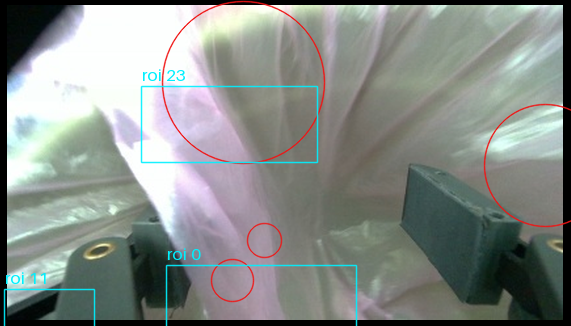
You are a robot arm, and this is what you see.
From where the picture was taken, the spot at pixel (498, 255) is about 2.7 inches away.
